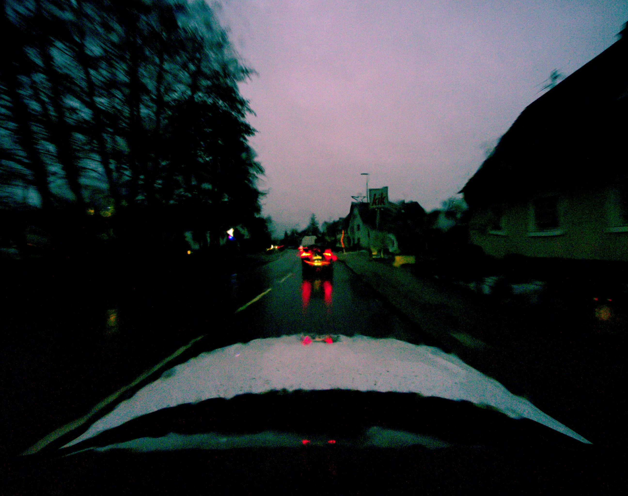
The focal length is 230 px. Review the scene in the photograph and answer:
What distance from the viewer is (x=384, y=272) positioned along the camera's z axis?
11.8m

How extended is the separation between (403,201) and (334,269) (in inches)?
1847

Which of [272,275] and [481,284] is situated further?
[272,275]

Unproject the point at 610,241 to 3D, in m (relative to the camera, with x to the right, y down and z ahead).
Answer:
(7.96, -0.14, 6.40)

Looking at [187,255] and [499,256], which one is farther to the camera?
[187,255]

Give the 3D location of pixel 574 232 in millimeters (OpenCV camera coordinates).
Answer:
(8006, -436, 7354)

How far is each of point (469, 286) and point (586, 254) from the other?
3509 millimetres

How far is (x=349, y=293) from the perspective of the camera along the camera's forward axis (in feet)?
24.2

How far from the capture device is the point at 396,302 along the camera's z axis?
5.66m

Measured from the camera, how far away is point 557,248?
312 inches

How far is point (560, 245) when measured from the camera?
25.6ft

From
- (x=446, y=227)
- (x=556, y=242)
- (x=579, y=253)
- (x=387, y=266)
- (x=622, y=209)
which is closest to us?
(x=622, y=209)

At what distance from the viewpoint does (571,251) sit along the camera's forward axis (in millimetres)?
7463

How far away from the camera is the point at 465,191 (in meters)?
12.4

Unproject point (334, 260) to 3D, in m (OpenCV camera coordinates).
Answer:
(0.89, 0.75, 12.94)

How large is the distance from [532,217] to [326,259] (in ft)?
29.1

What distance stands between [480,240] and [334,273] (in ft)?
25.3

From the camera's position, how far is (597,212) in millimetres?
6707

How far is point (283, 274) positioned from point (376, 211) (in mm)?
12724

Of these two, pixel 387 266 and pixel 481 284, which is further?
pixel 387 266

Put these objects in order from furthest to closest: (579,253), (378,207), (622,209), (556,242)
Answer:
(378,207)
(556,242)
(579,253)
(622,209)

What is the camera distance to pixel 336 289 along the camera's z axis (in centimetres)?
802

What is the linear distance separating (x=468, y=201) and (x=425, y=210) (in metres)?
28.5
